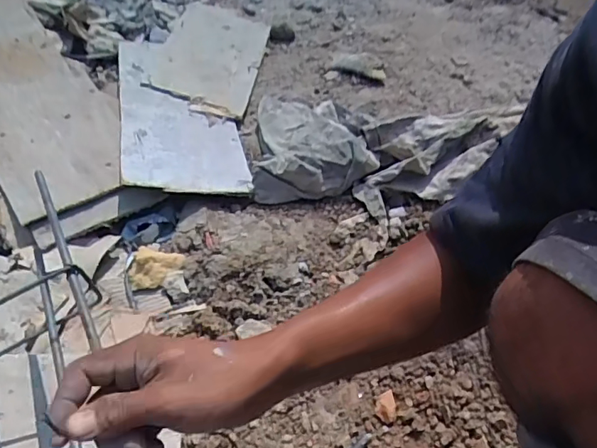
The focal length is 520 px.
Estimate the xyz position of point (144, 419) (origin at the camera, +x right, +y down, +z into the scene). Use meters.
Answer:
(-0.088, 0.112, 0.296)

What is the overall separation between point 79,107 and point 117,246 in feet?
0.779

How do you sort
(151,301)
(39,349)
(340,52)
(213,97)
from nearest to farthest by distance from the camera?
(39,349) → (151,301) → (213,97) → (340,52)

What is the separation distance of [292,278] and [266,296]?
4.5cm

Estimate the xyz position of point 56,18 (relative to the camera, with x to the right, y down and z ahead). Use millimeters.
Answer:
(-419, -356, 892)

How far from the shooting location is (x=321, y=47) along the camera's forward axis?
1.147m

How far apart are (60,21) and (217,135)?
13.13 inches

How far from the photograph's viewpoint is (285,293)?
0.705 meters

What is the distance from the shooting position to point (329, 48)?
1.130 meters

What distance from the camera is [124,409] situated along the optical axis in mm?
292

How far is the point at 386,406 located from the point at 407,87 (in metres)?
0.648

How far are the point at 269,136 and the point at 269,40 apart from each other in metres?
0.391

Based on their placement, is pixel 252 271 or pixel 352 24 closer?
pixel 252 271

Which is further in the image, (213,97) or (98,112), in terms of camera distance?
(213,97)

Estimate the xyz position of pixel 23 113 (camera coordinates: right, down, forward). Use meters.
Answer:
(-0.412, -0.165, 0.771)

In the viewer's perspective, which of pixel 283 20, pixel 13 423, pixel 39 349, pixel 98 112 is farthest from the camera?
pixel 283 20

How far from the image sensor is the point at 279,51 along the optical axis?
3.727ft

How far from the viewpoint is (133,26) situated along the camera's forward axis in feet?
3.296

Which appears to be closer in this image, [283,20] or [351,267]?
[351,267]

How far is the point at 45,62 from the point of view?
0.831m

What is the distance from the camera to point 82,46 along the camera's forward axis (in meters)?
0.926

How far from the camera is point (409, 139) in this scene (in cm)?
82.3

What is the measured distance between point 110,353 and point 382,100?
783 mm
